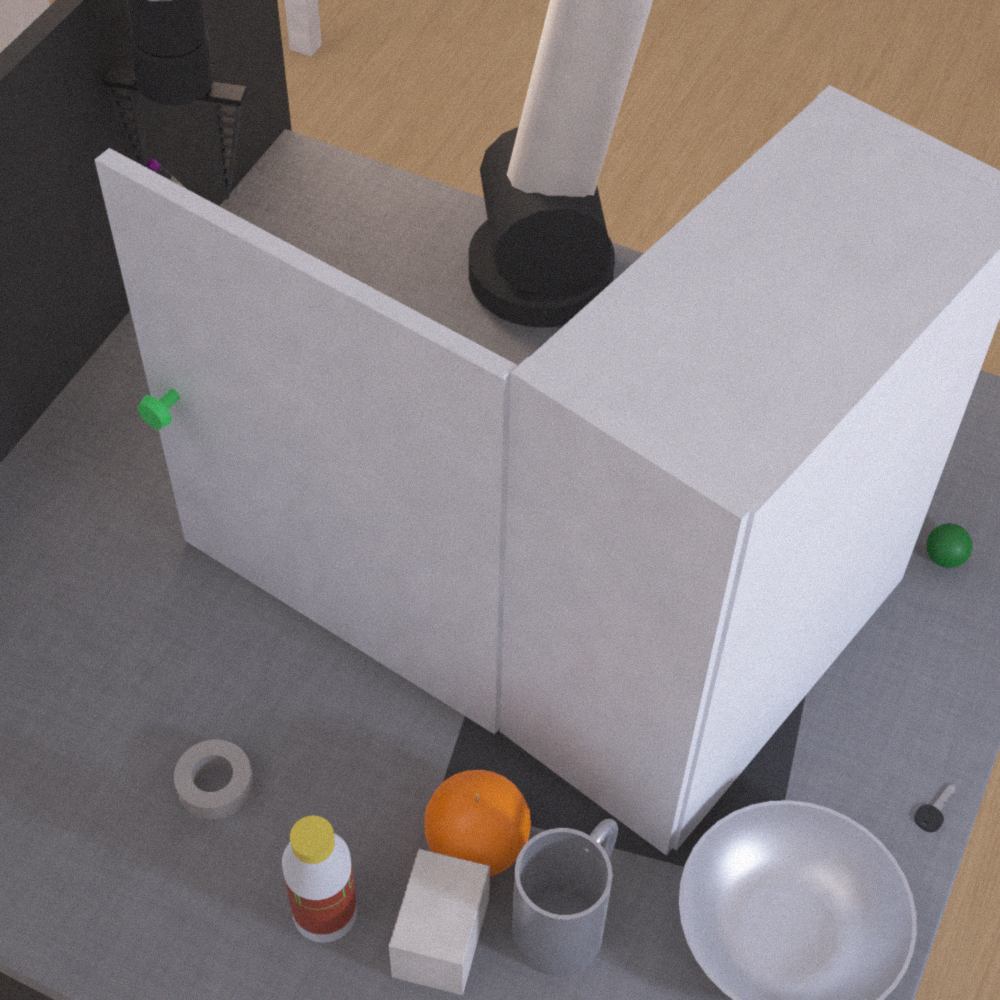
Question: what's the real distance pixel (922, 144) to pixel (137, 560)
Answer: Pixel (922, 144) and pixel (137, 560) sit about 0.73m from each other.

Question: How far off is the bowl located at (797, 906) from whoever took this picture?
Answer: The bowl located at (797, 906) is at a depth of 1.24m.

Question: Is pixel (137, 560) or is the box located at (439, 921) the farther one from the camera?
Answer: Seen from the camera, of pixel (137, 560) and the box located at (439, 921) the further one is pixel (137, 560).

